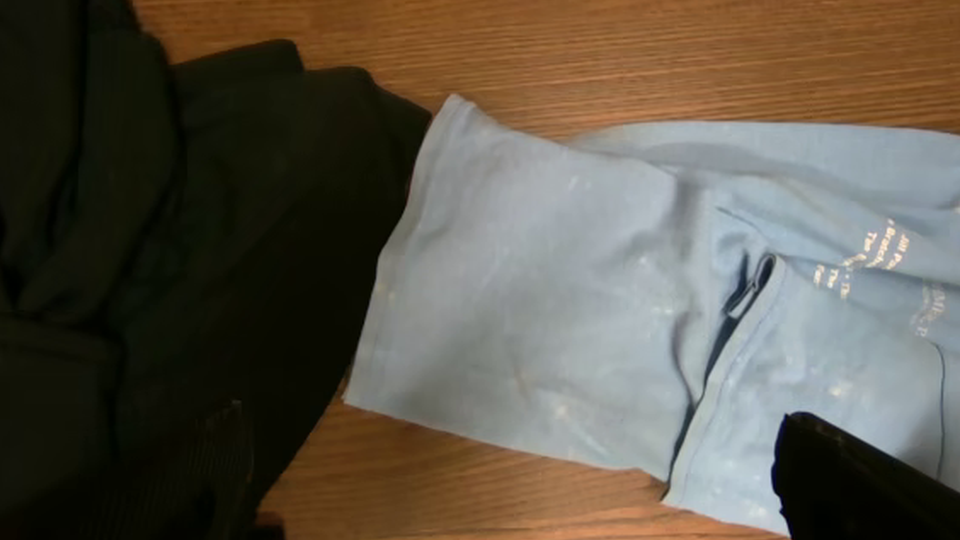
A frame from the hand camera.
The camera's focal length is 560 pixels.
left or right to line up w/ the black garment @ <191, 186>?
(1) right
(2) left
(2) left
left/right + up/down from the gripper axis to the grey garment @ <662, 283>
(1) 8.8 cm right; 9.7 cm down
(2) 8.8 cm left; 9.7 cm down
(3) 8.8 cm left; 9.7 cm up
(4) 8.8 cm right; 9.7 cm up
(1) 8.8 cm right; 9.7 cm down
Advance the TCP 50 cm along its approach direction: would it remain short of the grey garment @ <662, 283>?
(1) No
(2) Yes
(1) No
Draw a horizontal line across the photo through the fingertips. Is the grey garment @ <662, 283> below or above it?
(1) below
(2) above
(2) above
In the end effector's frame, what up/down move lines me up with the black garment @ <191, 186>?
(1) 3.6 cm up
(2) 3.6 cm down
(2) 3.6 cm down
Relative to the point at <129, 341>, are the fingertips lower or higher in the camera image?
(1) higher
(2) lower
(2) lower
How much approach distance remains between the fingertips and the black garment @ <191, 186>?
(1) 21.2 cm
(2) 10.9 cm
(1) 21.2 cm
